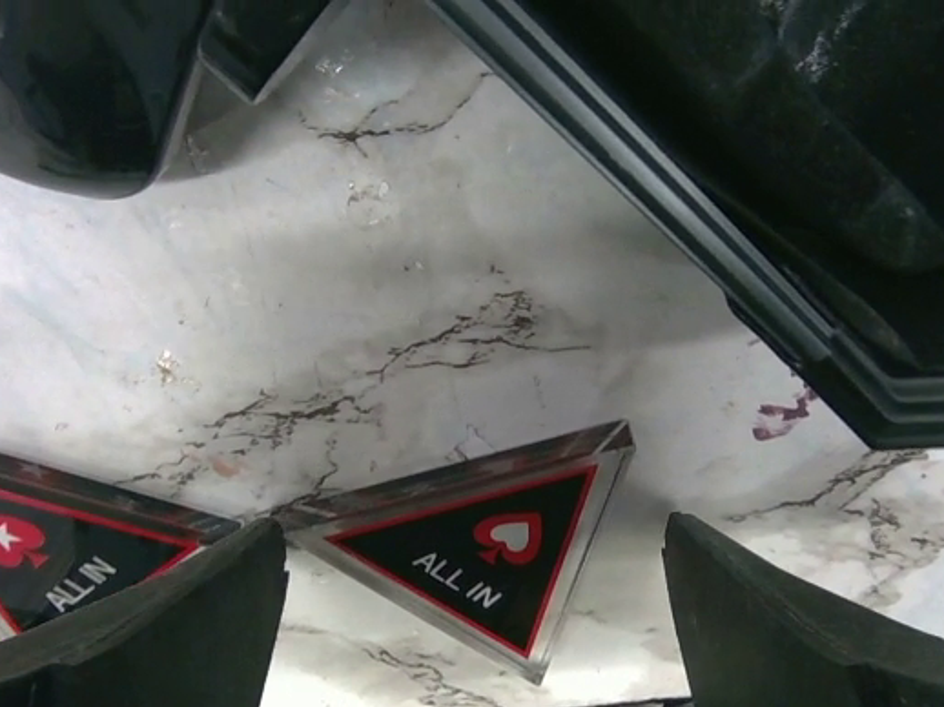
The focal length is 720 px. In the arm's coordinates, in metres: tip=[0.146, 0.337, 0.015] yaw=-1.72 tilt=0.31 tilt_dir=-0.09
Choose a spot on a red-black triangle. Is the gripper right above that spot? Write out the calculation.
Red-black triangle: pixel (483, 556)
Going straight down, the gripper lands at: (475, 536)
Error right in the picture: about 0.002 m
Error up in the picture: about -0.004 m
Picture right, in the arm's axes = (cos(yaw), sin(yaw)) = (cos(-1.72), sin(-1.72)) = (-0.149, -0.989)
Picture up, in the arm's axes = (-sin(yaw), cos(yaw)) = (0.989, -0.149)
Move = error right * picture right + error up * picture up = 0.002 * (-0.149, -0.989) + (-0.004) * (0.989, -0.149) = (-0.004, -0.001) m
New position = tip + move = (0.146, 0.337) + (-0.004, -0.001) = (0.142, 0.336) m
Distance to move = sqrt((-0.004)^2 + (-0.001)^2) = 0.004 m
Lined up (within 0.02 m)? 0.004 < 0.02, so yes
